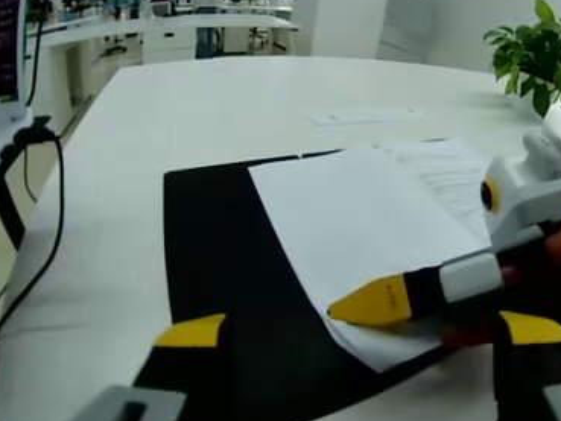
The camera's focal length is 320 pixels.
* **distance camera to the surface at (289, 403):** 18 cm
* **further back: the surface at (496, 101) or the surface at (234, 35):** the surface at (234, 35)
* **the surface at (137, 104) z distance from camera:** 60 cm
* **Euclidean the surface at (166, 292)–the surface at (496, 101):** 105 cm
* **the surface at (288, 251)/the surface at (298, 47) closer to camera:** the surface at (288, 251)
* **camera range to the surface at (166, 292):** 25 cm
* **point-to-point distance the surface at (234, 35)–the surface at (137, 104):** 455 cm
